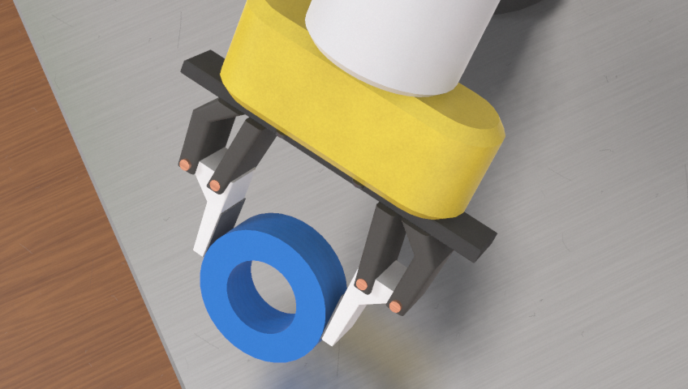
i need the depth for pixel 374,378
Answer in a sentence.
Looking through the camera, pixel 374,378 is about 57.9 cm away.
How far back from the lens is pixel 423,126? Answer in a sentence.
From the viewpoint of this photo, pixel 423,126 is 36.7 cm away.
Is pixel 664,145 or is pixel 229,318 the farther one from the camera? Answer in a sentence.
Given pixel 664,145 and pixel 229,318, the farther one from the lens is pixel 664,145.
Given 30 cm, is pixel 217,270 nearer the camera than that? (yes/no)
No
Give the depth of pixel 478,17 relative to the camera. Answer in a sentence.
The distance from the camera to pixel 478,17 comes out to 35.6 cm.
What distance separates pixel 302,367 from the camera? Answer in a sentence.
Pixel 302,367 is at a depth of 58.2 cm.
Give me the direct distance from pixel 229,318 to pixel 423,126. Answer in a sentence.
Going straight from pixel 229,318 to pixel 423,126 covers 13.2 cm.
